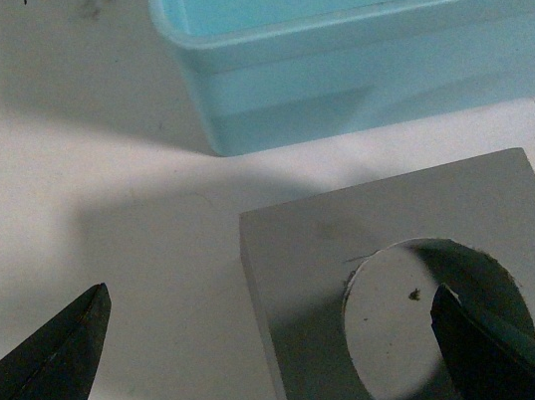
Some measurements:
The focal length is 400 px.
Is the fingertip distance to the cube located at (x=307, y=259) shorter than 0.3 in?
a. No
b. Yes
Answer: a
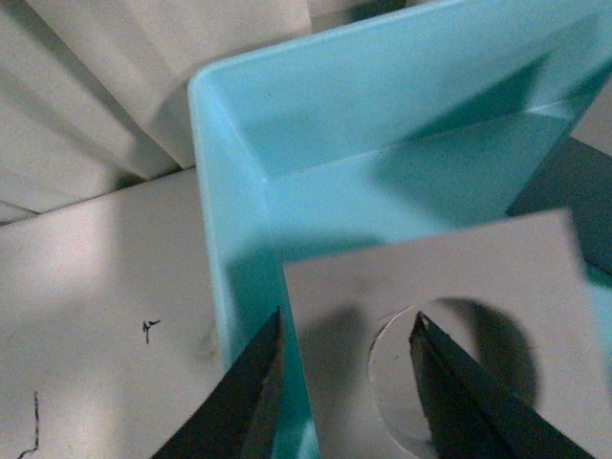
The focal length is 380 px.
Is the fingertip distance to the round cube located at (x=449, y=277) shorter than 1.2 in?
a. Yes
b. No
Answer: b
